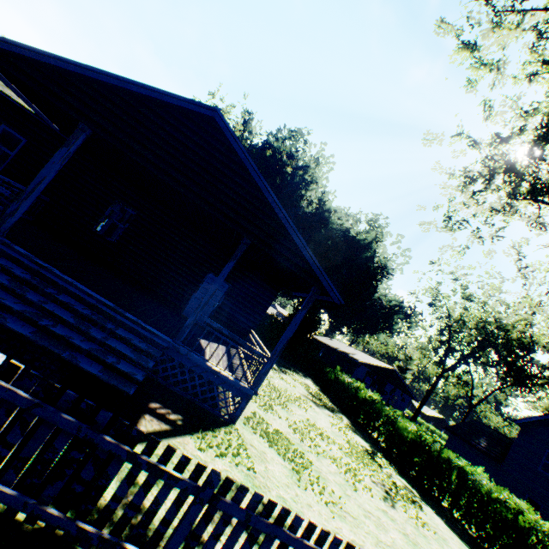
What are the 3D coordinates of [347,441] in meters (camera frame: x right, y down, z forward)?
(3.61, 8.21, 13.51)

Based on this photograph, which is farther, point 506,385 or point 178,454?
point 506,385

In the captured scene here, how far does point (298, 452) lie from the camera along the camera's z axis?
861 cm

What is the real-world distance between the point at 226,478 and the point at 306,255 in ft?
17.9

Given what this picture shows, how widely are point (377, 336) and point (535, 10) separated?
3945cm

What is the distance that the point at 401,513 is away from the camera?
912 centimetres

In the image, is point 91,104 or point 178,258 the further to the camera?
point 178,258

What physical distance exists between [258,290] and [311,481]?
7470 mm

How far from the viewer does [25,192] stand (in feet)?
21.9

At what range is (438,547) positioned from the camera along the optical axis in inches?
331

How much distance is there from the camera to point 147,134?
287 inches

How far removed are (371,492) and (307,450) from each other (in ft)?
8.13

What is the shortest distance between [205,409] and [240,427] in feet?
3.81

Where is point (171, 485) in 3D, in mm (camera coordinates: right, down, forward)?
(-1106, 2263, 2938)

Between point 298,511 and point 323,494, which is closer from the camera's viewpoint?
point 298,511

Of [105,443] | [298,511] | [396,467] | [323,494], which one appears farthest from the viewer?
[396,467]

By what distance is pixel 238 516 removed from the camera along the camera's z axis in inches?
119

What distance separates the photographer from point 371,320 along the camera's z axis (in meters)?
44.7

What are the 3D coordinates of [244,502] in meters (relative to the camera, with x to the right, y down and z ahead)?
(-0.54, 4.13, 4.98)

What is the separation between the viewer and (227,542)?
3.04 metres

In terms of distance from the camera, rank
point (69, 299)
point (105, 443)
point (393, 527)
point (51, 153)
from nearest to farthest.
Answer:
1. point (105, 443)
2. point (69, 299)
3. point (393, 527)
4. point (51, 153)

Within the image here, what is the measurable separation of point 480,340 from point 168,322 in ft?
134

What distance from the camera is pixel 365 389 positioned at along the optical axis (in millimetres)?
21703
